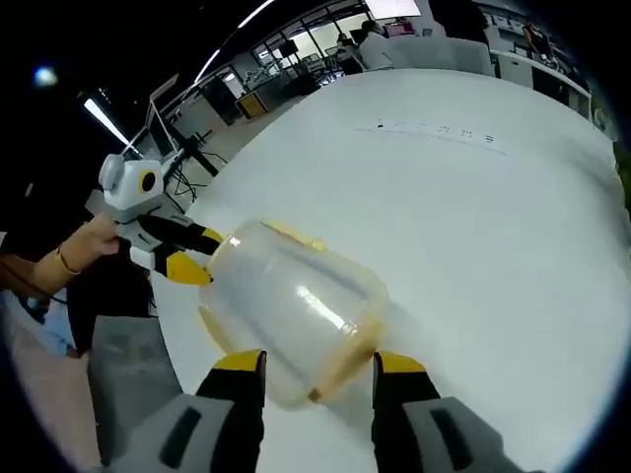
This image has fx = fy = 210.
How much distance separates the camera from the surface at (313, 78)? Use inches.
131.8
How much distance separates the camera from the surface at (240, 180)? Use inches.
18.6
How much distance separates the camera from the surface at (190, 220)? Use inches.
9.3
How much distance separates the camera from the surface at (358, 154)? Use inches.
12.5
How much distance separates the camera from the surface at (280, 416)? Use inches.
6.4
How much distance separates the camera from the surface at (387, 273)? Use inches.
7.7
